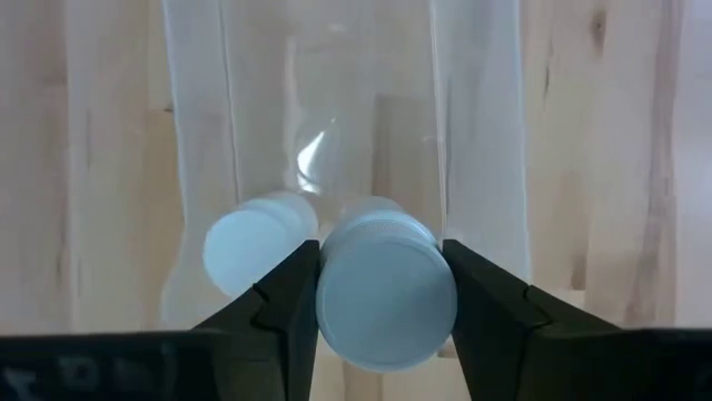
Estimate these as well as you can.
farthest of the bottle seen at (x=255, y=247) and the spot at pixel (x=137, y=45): The spot at pixel (x=137, y=45)
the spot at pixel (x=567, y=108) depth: 20.6 centimetres
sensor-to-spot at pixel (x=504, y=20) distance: 20.2 centimetres
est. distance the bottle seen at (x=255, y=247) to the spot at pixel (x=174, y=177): 10.9 centimetres
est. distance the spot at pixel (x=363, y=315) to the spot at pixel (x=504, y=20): 19.1 centimetres
